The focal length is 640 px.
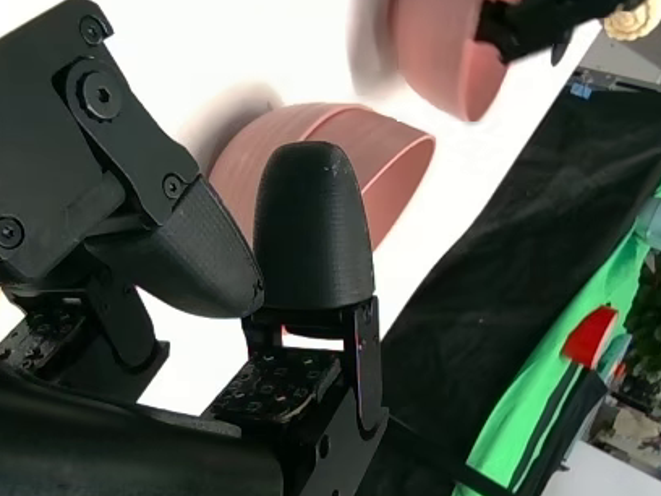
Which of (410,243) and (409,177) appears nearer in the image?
(409,177)

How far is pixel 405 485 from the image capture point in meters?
0.883

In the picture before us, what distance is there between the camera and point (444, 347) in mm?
909

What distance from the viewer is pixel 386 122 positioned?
1.011 ft

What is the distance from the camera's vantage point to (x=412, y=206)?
563 mm

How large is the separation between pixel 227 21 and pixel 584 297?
68.0 cm

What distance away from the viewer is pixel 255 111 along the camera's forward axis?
1.115 feet

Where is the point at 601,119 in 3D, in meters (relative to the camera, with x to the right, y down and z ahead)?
(0.378, -0.178, 0.929)

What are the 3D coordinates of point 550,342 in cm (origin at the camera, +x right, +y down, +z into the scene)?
(28.3, 12.3, 83.1)

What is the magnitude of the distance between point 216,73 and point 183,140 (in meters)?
0.035

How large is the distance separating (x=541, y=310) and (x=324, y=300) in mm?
774

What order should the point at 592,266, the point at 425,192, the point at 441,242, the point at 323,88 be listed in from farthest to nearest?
the point at 592,266 > the point at 441,242 > the point at 425,192 > the point at 323,88

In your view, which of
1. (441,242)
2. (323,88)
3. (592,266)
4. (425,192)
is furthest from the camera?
(592,266)

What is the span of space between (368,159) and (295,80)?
96mm

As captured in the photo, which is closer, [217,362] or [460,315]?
[217,362]

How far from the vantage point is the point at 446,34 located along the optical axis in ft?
1.234

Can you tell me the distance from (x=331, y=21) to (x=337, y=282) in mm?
276

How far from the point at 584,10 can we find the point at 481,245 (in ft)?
1.847

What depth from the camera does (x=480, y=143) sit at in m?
0.634

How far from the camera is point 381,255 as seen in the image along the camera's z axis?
549 millimetres

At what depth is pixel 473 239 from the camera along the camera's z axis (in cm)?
88.3

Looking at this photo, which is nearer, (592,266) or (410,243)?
(410,243)

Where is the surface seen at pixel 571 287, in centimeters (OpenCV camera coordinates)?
(31.3, 5.3, 84.8)
